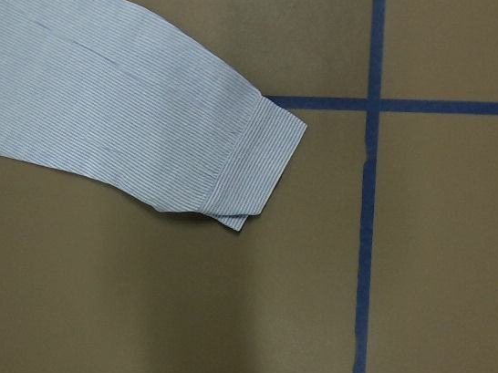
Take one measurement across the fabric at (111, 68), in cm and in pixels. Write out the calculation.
Actual size ≈ 14.9 cm
Endpoints: (77, 174), (133, 4)
Size in pixels = sqrt((133 - 77)^2 + (174 - 4)^2) = 179 px
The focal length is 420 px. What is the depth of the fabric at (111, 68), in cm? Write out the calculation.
Depth = focal length * actual size / size in pixels = 420 * 14.9 / 179 = 35.0 cm
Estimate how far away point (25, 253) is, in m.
0.361
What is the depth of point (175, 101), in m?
0.347
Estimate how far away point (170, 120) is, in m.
0.348
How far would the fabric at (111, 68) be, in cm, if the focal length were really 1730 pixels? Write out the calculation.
Depth = focal length * actual size / size in pixels = 1730 * 14.9 / 179 = 144.0 cm
